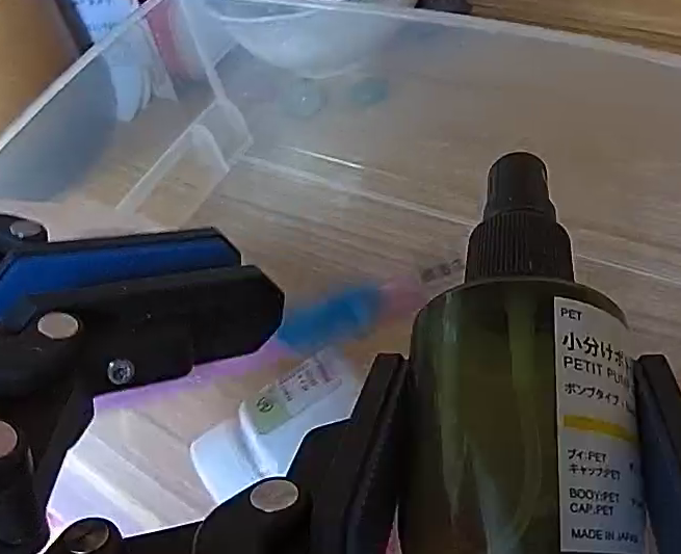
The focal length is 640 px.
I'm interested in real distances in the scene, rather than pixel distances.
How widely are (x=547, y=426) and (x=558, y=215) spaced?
13.5 cm

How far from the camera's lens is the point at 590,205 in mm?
201

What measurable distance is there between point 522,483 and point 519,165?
76mm

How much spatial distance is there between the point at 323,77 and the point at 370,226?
0.06 metres

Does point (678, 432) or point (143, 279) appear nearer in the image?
point (678, 432)

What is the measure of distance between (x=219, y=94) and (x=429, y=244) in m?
0.12

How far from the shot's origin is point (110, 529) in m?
0.08

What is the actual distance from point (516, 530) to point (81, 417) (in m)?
0.07

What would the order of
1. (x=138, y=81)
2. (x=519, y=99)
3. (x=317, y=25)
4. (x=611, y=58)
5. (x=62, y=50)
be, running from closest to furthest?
(x=611, y=58)
(x=519, y=99)
(x=317, y=25)
(x=138, y=81)
(x=62, y=50)

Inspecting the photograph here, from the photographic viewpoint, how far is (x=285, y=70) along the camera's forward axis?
10.51 inches

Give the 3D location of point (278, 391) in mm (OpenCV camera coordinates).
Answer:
(-17, 29, 162)

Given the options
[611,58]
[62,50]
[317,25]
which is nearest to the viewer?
[611,58]

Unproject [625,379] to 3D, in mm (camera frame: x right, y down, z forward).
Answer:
(45, 17, 95)

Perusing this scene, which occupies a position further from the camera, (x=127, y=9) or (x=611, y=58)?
(x=127, y=9)

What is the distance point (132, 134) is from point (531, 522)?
0.21 m

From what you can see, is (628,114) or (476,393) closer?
(476,393)

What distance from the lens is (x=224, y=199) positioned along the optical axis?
259 millimetres

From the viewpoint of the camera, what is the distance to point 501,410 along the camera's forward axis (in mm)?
90

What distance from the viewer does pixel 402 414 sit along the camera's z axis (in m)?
0.10

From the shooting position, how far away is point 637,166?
17.5 centimetres

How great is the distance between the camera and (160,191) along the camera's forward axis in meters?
0.25

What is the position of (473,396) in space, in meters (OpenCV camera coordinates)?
(0.019, 0.018, 0.094)

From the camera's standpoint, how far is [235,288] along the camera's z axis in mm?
123
